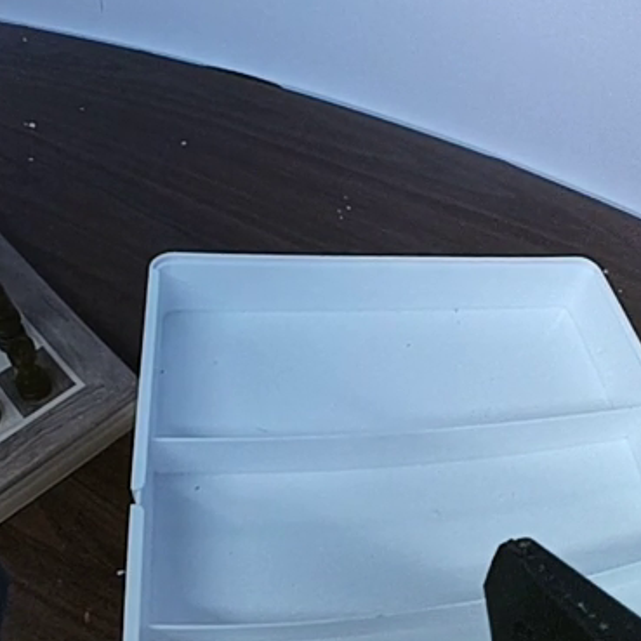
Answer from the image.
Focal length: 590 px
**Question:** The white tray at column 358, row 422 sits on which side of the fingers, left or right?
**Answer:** Right

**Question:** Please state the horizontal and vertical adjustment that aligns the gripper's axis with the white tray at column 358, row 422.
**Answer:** Right 58 millimeters and down 96 millimeters

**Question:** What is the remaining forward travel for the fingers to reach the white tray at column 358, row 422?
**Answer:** 168 millimeters

